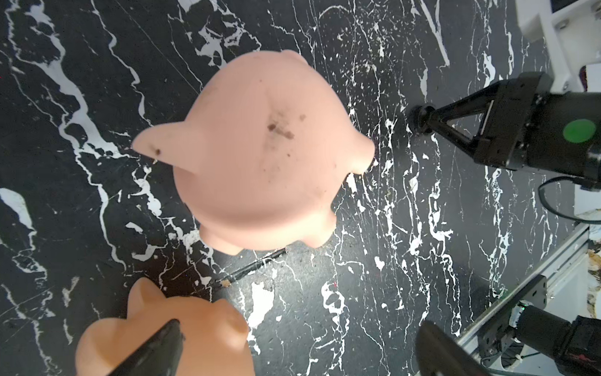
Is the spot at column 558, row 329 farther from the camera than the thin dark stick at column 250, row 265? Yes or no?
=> Yes.
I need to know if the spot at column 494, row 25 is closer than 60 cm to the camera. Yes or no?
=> Yes.
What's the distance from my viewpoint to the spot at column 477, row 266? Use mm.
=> Roughly 376 mm.
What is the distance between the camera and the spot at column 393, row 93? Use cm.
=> About 26.7 cm from the camera.
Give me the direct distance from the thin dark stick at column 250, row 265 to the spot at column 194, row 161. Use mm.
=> approx 130 mm
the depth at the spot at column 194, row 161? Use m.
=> Depth: 0.117 m.
